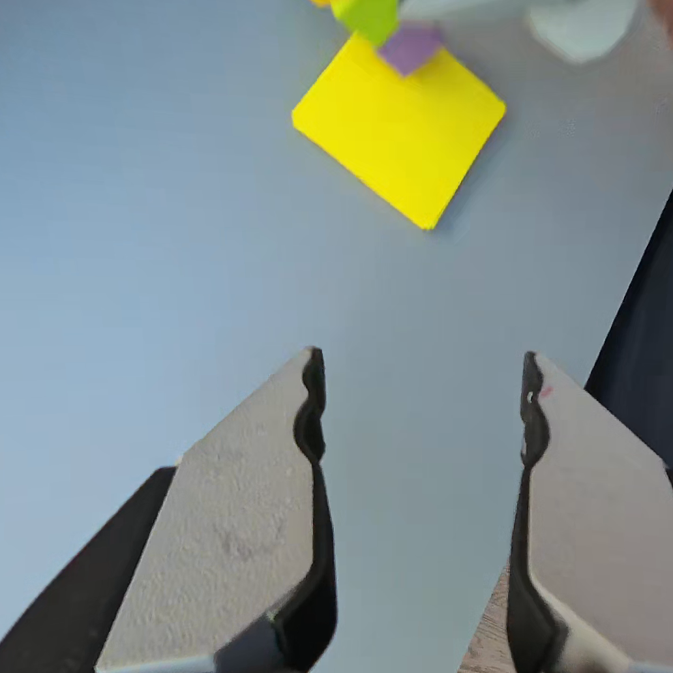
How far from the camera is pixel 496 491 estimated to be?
27.1cm

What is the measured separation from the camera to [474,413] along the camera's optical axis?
0.273m

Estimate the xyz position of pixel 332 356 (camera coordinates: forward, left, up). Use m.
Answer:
(0.264, -0.002, -0.012)

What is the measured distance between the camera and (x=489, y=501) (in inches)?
10.65

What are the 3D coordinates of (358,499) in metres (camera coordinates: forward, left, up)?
(0.261, -0.014, -0.085)

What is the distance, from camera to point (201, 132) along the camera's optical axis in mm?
263

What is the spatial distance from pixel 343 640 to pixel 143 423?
0.475 feet

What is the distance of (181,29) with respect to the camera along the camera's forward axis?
265 mm

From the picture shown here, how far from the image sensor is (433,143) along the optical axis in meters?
0.270

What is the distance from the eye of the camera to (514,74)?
289 millimetres

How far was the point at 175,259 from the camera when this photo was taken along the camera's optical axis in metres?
0.258

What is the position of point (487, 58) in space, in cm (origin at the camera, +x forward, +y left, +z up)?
(28.7, -8.4, 14.3)

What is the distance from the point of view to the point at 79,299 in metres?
0.251
